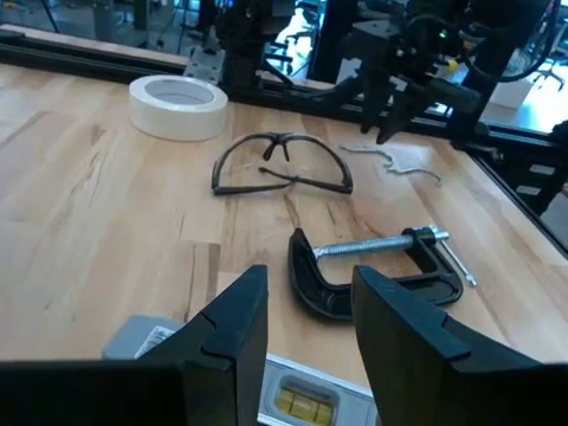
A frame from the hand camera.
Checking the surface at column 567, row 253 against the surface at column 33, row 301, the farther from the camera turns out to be the surface at column 567, row 253.
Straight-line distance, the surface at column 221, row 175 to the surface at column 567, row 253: 382 mm.
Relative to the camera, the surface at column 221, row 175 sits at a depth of 400 mm.
